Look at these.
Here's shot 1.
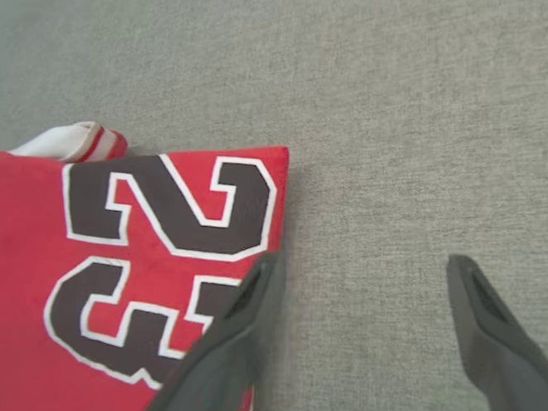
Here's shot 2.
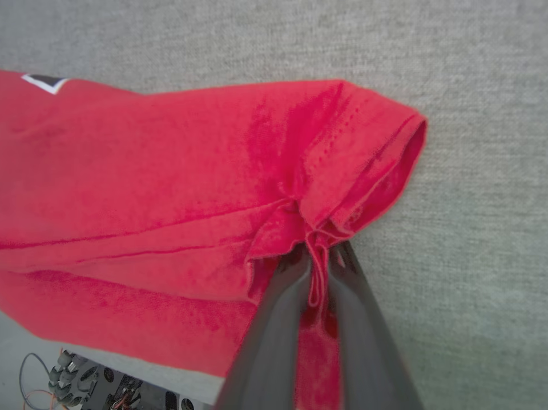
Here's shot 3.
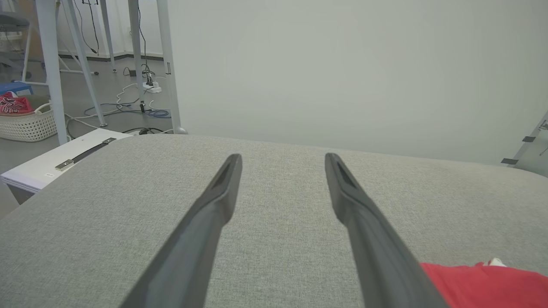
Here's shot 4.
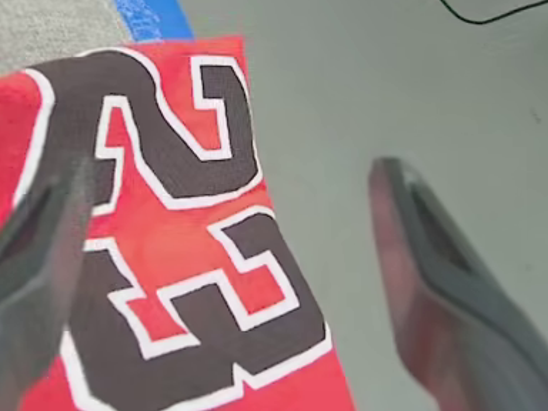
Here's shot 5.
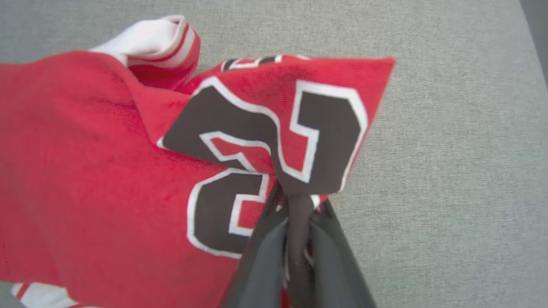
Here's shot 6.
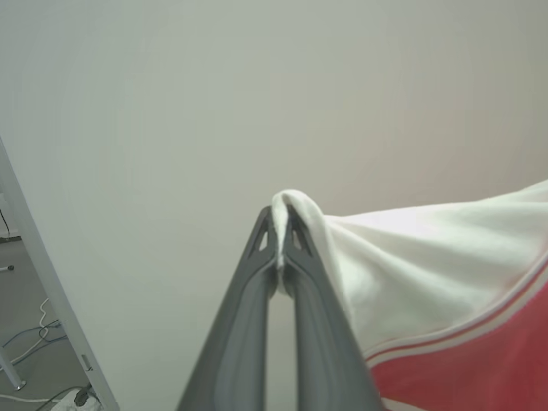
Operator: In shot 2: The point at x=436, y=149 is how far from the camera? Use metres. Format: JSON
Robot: {"result_m": 0.077}
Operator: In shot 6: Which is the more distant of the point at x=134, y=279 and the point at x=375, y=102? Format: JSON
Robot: {"result": "point at x=134, y=279"}
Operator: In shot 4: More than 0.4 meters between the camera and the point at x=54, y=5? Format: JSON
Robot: {"result": false}
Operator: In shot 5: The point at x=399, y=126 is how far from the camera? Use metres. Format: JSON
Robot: {"result_m": 0.173}
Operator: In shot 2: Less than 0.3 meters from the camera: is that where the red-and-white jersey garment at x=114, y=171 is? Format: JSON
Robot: {"result": true}
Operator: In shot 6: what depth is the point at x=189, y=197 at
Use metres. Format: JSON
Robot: {"result_m": 0.327}
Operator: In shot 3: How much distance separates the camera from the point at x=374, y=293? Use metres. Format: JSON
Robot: {"result_m": 0.056}
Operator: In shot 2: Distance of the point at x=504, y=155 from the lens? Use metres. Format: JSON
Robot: {"result_m": 0.070}
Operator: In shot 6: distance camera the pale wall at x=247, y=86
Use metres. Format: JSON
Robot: {"result_m": 0.281}
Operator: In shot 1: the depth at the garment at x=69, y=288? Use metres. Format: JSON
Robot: {"result_m": 0.170}
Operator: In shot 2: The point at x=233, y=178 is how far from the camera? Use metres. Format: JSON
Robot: {"result_m": 0.100}
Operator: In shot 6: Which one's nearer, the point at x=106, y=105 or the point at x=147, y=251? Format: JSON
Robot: {"result": "point at x=106, y=105"}
